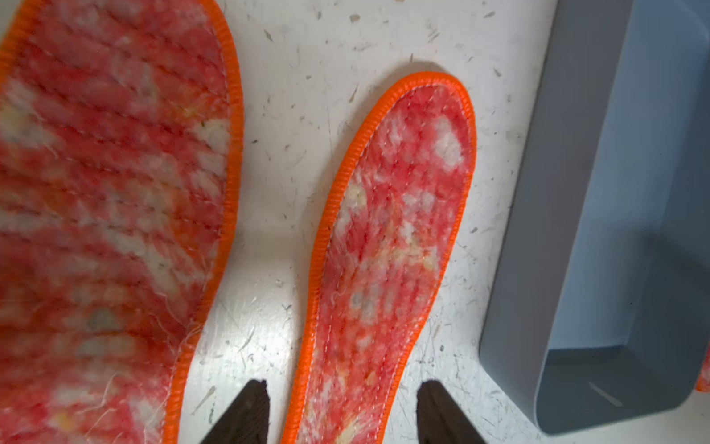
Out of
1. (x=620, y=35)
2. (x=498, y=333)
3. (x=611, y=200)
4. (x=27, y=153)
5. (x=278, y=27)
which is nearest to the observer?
(x=27, y=153)

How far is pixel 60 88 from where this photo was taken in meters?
0.085

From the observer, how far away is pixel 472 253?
168 mm

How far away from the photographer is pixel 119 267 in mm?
97

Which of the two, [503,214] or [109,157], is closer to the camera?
[109,157]

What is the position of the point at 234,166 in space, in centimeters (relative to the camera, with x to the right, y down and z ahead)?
(-4.4, -1.9, 10.7)

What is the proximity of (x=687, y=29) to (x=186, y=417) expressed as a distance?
0.374m

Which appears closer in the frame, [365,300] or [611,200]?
[365,300]

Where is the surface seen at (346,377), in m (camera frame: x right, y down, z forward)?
(-0.005, 0.070, 0.143)

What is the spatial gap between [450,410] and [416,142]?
10.1cm

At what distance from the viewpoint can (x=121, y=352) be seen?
101 mm

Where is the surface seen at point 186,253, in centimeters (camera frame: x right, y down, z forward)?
(-6.0, 1.1, 10.4)

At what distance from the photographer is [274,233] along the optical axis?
124 mm

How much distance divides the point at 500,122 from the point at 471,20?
49 mm

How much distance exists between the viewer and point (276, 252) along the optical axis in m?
0.126

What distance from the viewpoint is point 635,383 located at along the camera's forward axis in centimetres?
22.5

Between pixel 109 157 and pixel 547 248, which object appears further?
pixel 547 248

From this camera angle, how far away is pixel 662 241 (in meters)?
0.247

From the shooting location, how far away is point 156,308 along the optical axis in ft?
0.337

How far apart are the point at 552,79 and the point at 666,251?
0.189m

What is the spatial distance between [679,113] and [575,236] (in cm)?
18.9

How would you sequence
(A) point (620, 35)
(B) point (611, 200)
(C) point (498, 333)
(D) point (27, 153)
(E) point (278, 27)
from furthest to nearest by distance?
1. (B) point (611, 200)
2. (C) point (498, 333)
3. (A) point (620, 35)
4. (E) point (278, 27)
5. (D) point (27, 153)
